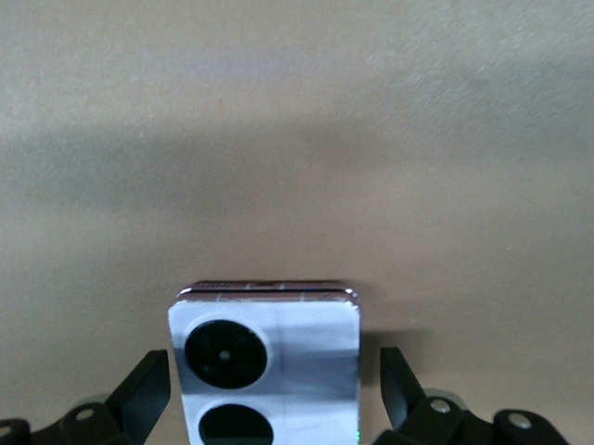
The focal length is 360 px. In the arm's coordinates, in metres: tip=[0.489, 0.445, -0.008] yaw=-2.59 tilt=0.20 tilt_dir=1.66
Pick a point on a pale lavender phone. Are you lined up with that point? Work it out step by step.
Pale lavender phone: at (264, 357)
Going straight down, the gripper lands at: (275, 354)
Offset right in the image ≈ 0.000 m
Offset up in the image ≈ 0.017 m
Image right, in the arm's axes = (cos(yaw), sin(yaw)) = (cos(-2.59), sin(-2.59)) = (-0.852, -0.524)
Image up, in the arm's axes = (-sin(yaw), cos(yaw)) = (0.524, -0.852)
Move = offset right × image right + offset up × image up = 0.000 × (-0.852, -0.524) + 0.017 × (0.524, -0.852) = (0.009, -0.014) m
New position = tip + move = (0.489, 0.445) + (0.009, -0.014) = (0.498, 0.431) m
Length of the move = √(0.009² + (-0.014)²) = 0.017 m
Lined up (within 0.02 m)? 0.017 < 0.02, so yes
